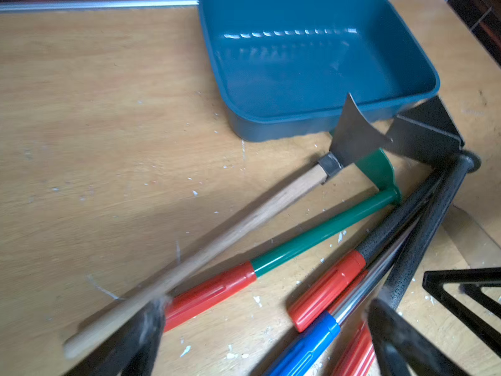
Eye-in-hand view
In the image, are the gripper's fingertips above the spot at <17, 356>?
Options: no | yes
yes
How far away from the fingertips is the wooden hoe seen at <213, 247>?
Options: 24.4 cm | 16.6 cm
16.6 cm
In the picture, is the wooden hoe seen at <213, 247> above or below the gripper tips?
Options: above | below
above
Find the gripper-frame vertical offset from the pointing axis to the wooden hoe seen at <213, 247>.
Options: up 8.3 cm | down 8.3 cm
down 8.3 cm
